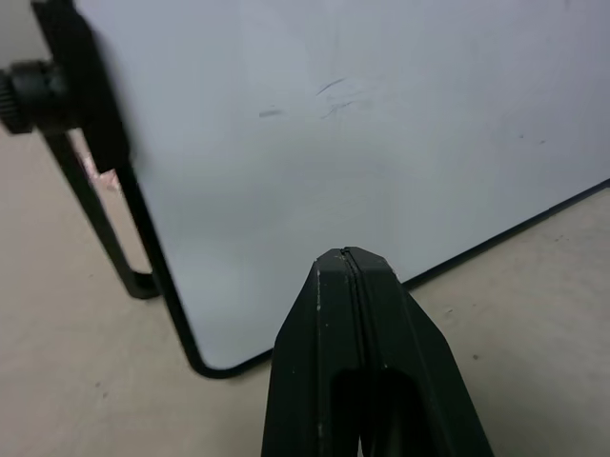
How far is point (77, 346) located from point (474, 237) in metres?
0.197

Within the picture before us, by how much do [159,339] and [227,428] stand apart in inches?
2.18

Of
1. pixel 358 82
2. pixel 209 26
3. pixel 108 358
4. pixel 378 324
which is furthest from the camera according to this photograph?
pixel 108 358

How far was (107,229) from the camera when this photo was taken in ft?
0.448

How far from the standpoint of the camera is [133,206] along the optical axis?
109 mm

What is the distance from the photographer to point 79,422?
14.2cm

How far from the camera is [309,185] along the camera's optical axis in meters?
0.130

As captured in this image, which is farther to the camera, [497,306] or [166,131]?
[497,306]

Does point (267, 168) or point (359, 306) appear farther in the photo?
point (267, 168)

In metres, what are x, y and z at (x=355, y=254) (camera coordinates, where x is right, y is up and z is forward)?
(0.012, -0.006, 0.089)

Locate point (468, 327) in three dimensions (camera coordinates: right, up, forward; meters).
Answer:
(0.071, -0.042, 0.162)

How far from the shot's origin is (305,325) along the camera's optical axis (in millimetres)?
68

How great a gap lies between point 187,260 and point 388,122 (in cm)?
8.5

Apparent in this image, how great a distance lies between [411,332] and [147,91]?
9.0 centimetres

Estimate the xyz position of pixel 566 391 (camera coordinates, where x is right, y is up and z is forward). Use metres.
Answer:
(0.095, -0.059, 0.135)

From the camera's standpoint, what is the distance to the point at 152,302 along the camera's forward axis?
0.188 m

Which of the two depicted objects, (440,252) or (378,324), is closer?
(378,324)

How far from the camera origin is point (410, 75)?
0.134 meters

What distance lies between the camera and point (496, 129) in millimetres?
163

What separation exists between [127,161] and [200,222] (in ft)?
0.092

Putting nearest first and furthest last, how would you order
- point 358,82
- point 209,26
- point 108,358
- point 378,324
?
point 378,324
point 209,26
point 358,82
point 108,358

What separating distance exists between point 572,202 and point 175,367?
23.7cm

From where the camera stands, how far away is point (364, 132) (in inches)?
5.23
